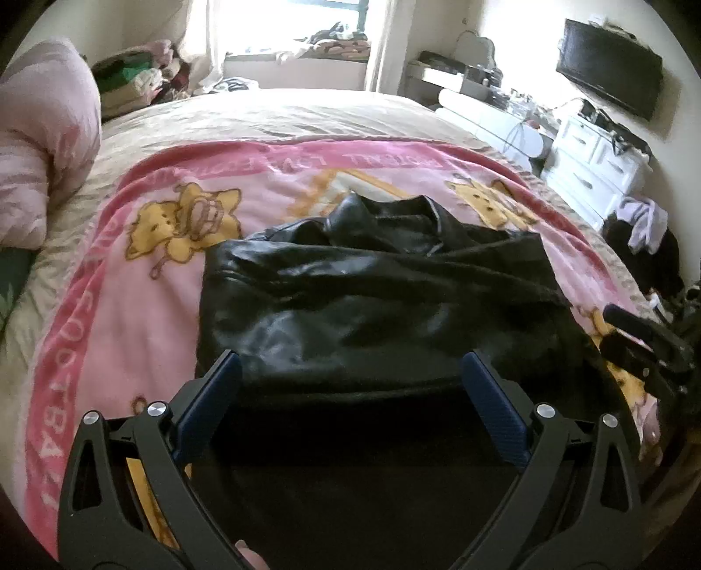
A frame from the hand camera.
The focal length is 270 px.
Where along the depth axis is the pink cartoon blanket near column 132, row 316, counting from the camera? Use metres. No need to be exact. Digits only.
0.22
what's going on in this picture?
a gripper is held over a black leather-look jacket laid out on a pink blanket on a bed, with a window, white drawers and a wall-mounted tv in the background.
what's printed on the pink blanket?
yellow cartoon animals and lettering
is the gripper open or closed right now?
it's open, with the two jaws spread wide apart.
